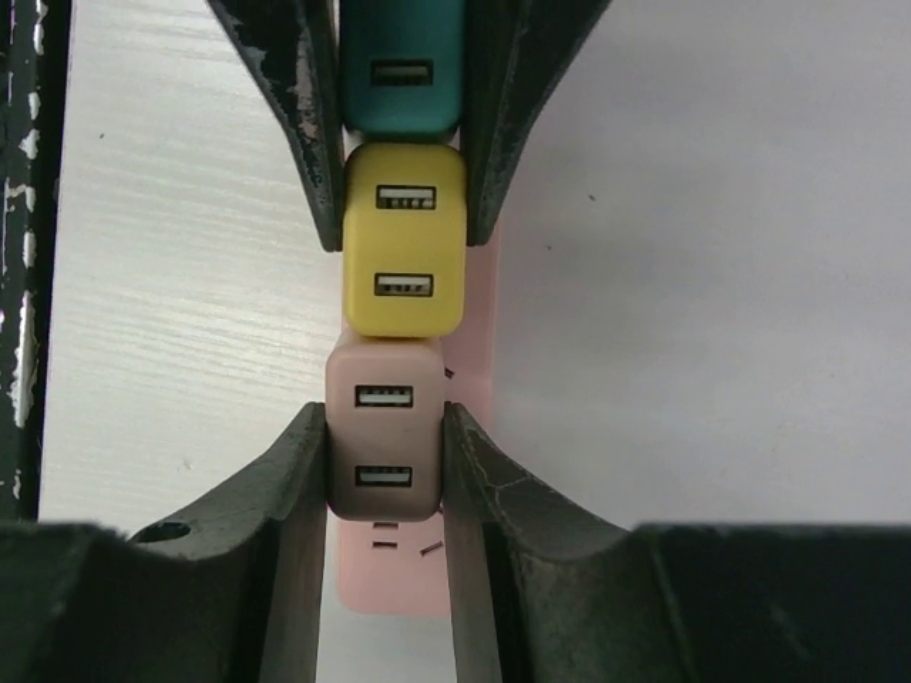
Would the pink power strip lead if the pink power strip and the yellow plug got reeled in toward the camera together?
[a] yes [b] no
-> [b] no
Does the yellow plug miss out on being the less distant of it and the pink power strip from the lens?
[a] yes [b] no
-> [b] no
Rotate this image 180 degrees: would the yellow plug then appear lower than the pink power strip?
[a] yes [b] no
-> [a] yes
